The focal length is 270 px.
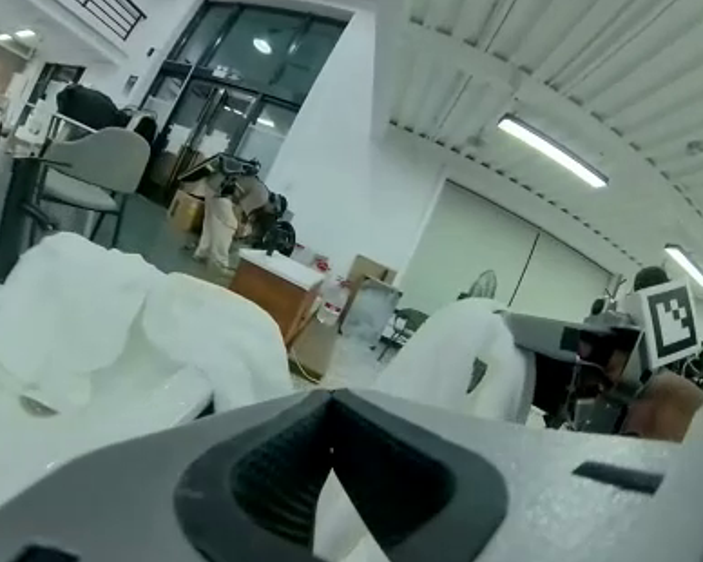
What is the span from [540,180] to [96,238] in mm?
4917

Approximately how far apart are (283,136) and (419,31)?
2.951 m

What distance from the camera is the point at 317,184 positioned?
383.4 centimetres

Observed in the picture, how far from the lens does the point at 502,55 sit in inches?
64.33

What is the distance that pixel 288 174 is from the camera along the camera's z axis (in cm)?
382.5

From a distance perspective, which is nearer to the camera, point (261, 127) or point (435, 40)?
point (435, 40)

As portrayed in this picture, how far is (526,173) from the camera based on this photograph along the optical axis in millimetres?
3238

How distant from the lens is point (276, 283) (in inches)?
53.41

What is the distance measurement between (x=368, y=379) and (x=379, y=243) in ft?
6.640

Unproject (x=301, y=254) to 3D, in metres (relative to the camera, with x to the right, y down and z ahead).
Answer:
(-0.610, -0.321, 3.317)

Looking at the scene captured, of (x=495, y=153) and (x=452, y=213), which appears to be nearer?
(x=495, y=153)

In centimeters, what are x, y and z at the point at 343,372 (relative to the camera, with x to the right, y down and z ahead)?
(-6.6, 82.8, 243.7)

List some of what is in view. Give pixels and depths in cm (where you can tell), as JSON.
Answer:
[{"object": "held towel", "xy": [468, 348]}, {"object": "sink towels", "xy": [89, 323], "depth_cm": 31.1}]

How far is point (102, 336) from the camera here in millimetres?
334

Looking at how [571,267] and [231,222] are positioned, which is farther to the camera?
[571,267]

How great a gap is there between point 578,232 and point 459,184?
2232mm

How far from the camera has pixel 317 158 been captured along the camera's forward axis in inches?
149.45

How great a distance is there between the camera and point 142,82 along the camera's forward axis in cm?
371.6
